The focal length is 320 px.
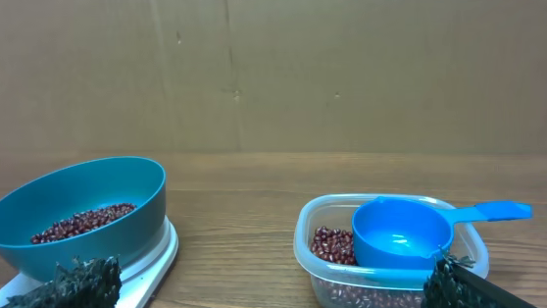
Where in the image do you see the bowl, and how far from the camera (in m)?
(74, 214), 0.384 m

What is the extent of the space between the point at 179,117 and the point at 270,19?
26.5 centimetres

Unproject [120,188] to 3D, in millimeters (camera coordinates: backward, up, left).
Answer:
(-407, -45, 196)

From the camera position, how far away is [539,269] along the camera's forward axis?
325 mm

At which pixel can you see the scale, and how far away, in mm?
[142,268], 323 mm

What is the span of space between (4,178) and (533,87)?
3.221 ft

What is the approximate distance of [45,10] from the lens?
616mm

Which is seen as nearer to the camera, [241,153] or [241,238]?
[241,238]

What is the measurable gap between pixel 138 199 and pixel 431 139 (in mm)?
511

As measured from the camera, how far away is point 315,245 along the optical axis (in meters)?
0.323

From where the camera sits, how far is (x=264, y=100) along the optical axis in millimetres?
614

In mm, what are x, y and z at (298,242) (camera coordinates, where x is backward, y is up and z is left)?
(-280, -78, -22)

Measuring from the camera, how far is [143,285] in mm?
313

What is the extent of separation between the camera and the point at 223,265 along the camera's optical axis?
36.1cm

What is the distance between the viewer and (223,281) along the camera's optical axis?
1.115ft

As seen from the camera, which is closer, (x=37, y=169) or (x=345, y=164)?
(x=345, y=164)

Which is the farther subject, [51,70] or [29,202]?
[51,70]

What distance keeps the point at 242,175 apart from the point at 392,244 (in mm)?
308

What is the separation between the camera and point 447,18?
0.512 m

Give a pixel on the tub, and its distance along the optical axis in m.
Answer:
[387, 268], 0.265 m
